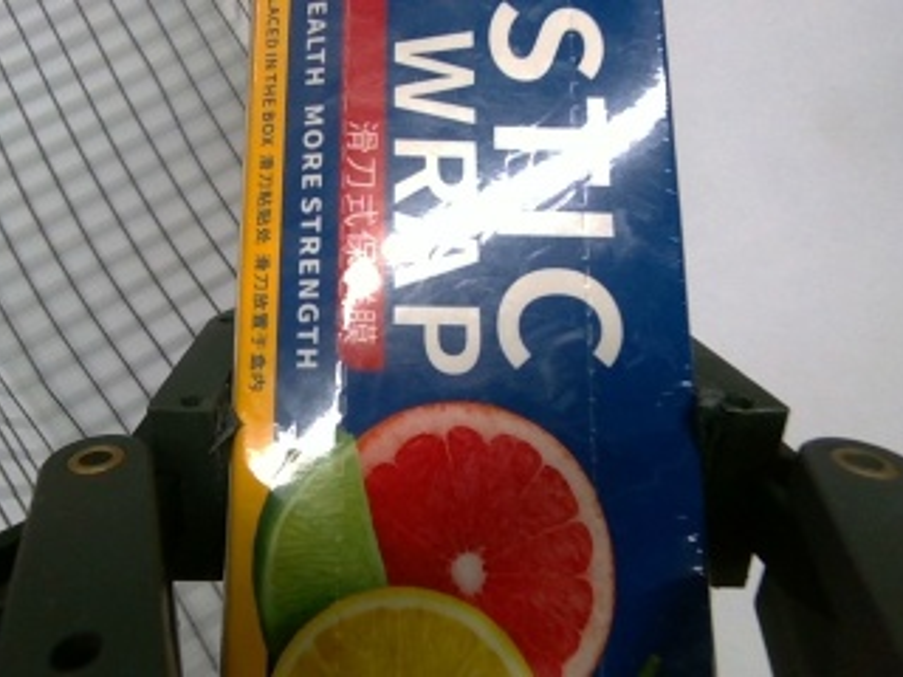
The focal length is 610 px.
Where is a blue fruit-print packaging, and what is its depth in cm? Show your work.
Pixel: (467, 351)
Endpoints: (238, 338), (689, 338)
Apparent size = 689 - 238 = 451 px
Physical size ≈ 5.6 cm
Distance = focal length × physical size / apparent size = 610 × 5.6 / 451 = 7.6 cm
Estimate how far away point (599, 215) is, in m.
0.078
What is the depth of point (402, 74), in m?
0.082
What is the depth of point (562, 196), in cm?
7.9
